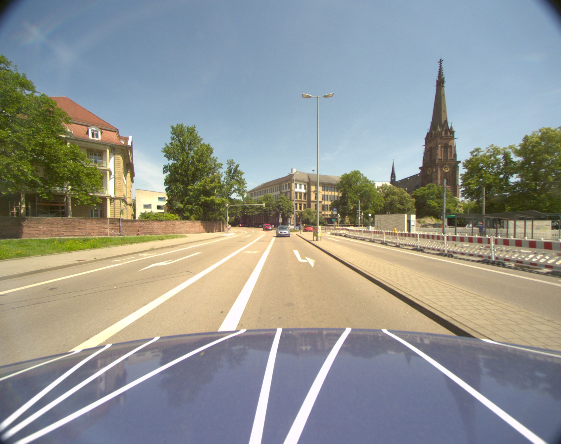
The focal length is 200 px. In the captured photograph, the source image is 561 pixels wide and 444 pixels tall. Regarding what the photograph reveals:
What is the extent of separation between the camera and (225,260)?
32.1 feet

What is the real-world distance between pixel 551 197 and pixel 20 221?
3105 inches

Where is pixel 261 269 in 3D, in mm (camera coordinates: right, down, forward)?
(-750, 1813, 7822)

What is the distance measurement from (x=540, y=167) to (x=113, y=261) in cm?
6656

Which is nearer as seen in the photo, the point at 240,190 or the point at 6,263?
the point at 6,263

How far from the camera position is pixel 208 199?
36247 mm

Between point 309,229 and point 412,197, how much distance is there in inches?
2067

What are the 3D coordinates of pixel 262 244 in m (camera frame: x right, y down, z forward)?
(-1.57, 1.94, 17.44)

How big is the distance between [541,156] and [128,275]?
6283cm

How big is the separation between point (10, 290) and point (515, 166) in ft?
219

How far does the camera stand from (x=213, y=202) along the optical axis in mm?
37660

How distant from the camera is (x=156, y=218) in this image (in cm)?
3026

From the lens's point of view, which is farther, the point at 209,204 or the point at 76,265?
the point at 209,204

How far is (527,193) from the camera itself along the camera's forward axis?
46.0 metres

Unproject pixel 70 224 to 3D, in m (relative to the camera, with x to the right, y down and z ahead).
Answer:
(-24.27, 0.25, 23.47)

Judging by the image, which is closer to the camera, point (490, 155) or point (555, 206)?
point (555, 206)

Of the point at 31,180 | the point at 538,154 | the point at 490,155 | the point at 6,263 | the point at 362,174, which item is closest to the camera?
the point at 6,263

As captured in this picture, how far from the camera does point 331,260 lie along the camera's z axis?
9.08m

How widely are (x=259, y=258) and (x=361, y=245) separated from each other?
355 inches

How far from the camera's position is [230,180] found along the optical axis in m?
44.1

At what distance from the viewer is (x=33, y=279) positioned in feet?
22.7

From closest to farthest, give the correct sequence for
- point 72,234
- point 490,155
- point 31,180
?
point 31,180 < point 72,234 < point 490,155

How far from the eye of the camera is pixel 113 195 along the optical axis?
35.8 m
